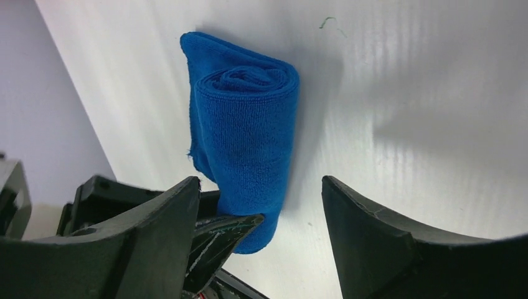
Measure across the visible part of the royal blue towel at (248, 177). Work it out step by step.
True size: about 17.0 cm
Endpoints: (238, 46), (255, 252)
Size in the image = sqrt((255 - 238)^2 + (252 - 46)^2) = 207 px
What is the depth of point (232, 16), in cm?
19.7
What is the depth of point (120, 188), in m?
0.193
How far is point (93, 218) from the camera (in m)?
0.176
